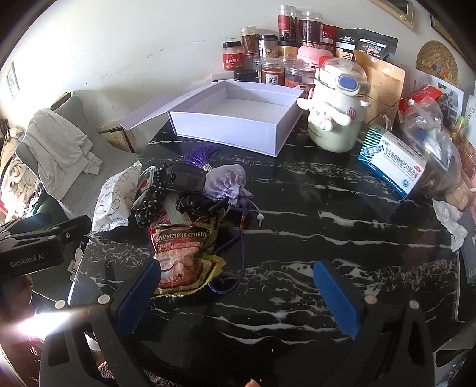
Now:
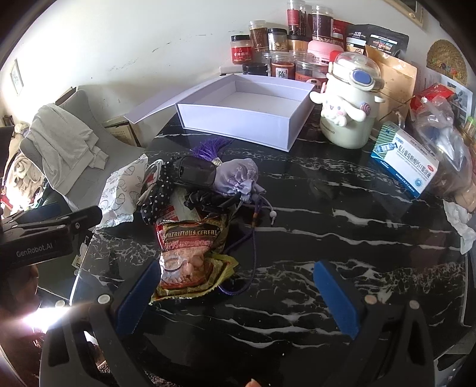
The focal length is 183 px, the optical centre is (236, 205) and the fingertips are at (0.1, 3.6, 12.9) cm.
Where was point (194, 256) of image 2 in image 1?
[185, 256]
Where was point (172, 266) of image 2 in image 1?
[165, 266]
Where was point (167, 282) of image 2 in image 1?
[161, 281]
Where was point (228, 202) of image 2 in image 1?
[217, 206]
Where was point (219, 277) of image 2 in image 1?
[208, 276]
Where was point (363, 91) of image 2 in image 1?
[349, 96]
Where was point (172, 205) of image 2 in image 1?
[165, 210]
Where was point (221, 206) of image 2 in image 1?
[210, 209]
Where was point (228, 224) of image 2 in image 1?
[217, 227]
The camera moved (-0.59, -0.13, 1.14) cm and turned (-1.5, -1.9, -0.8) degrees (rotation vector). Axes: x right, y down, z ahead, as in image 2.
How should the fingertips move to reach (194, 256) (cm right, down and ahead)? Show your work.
Match in image 1: (185, 256)
Lens distortion: small
With the camera's turn undone = (185, 256) rotated by (1.5, 1.9, 0.8) degrees = (191, 250)
Parallax in y = 250 - 256 = -6 px, too small to triangulate
Estimated depth ~ 14.3 cm
Right of the camera ~ -3.5 cm
Down from the camera ~ 4.1 cm
From the fingertips = (right, down, depth) - fingertips = (-3.5, 4.1, 14.3) - (0.1, 3.6, 12.9) = (-3.6, 0.5, 1.4) cm
Would the fingertips close on that exact spot? maybe
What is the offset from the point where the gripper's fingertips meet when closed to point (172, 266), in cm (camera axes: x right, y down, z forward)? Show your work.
Match in image 1: (165, 266)
Lens distortion: small
With the camera's turn undone = (165, 266) rotated by (1.5, 1.9, 0.8) degrees = (172, 259)
Parallax in y = 259 - 266 = -7 px, too small to triangulate
Estimated depth ~ 14.3 cm
Right of the camera ~ -5.4 cm
Down from the camera ~ 5.1 cm
From the fingertips = (right, down, depth) - fingertips = (-5.4, 5.1, 14.3) - (0.1, 3.6, 12.9) = (-5.5, 1.5, 1.4) cm
Would the fingertips close on that exact spot? no
